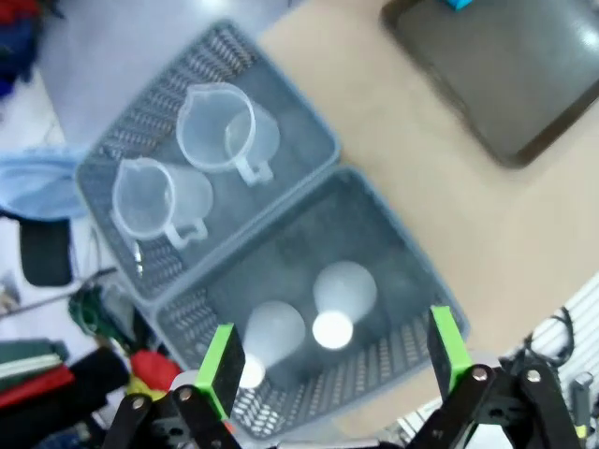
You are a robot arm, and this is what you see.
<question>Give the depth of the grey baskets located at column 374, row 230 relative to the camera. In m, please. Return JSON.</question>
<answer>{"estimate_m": 0.436}</answer>
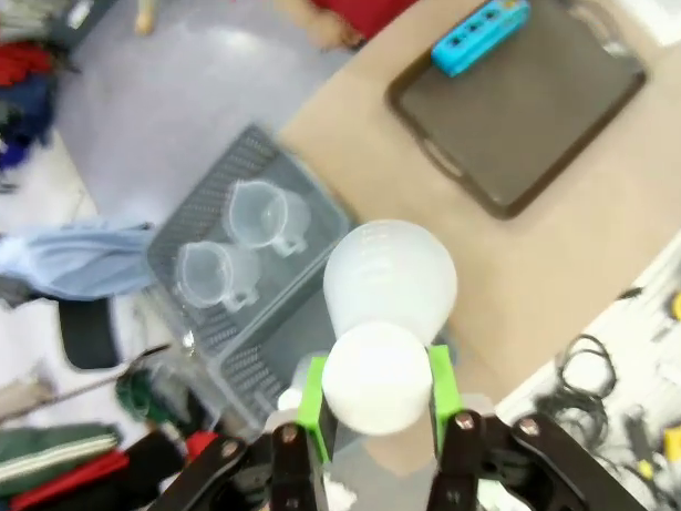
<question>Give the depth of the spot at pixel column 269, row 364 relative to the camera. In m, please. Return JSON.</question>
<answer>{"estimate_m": 0.698}</answer>
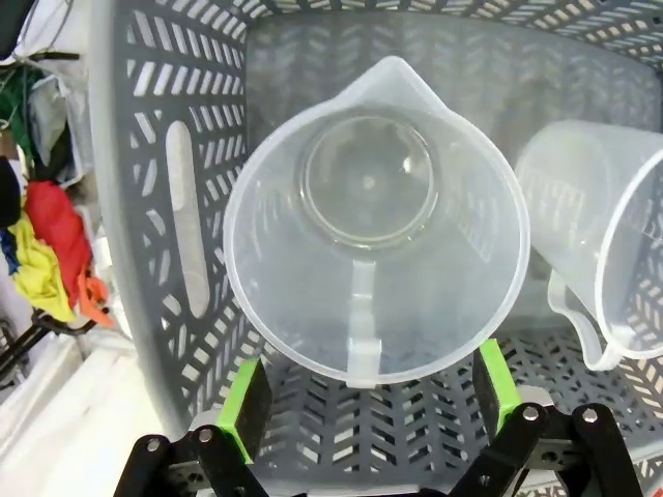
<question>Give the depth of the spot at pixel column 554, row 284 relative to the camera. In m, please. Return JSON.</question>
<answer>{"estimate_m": 0.207}</answer>
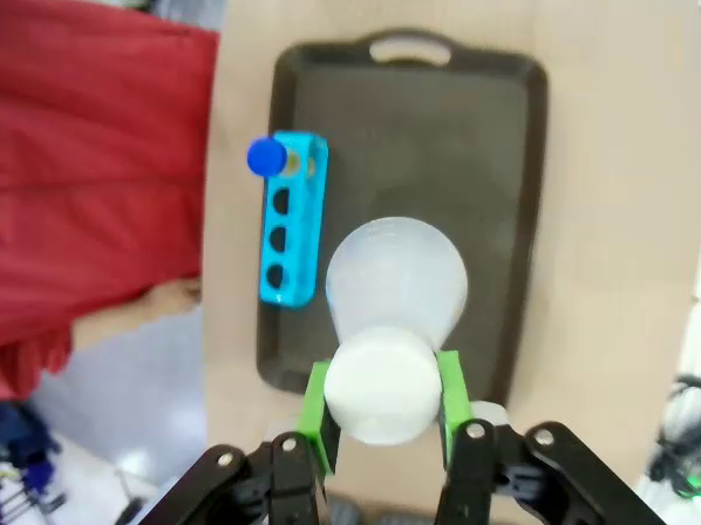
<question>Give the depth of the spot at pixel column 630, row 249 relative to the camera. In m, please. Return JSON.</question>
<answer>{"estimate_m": 0.388}</answer>
